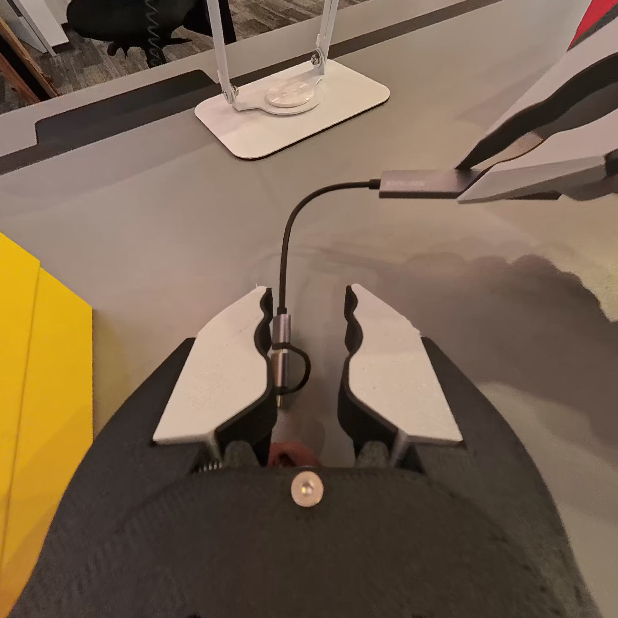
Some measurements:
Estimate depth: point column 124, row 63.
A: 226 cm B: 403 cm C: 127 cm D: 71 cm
A
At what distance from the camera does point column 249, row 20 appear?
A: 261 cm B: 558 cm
A
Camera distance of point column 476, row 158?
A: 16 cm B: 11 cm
A
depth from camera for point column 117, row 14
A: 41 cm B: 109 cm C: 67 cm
B
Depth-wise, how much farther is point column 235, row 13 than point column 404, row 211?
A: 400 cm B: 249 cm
B
